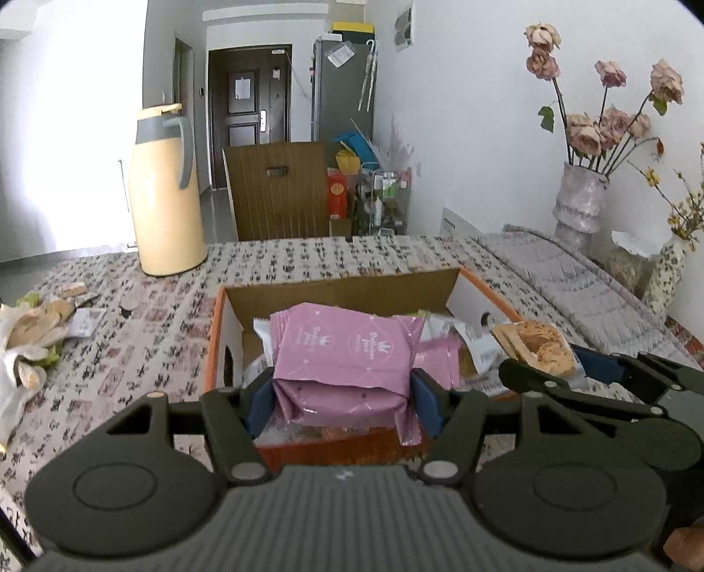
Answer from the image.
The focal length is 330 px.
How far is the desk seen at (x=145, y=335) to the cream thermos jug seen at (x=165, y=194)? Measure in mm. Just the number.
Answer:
244
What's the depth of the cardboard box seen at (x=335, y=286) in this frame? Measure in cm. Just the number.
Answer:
40.9
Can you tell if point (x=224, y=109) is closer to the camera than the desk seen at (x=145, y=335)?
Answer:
no
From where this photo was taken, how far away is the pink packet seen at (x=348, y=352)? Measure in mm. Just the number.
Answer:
145
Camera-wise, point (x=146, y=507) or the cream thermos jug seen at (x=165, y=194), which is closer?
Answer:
point (x=146, y=507)
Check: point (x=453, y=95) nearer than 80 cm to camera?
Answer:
no
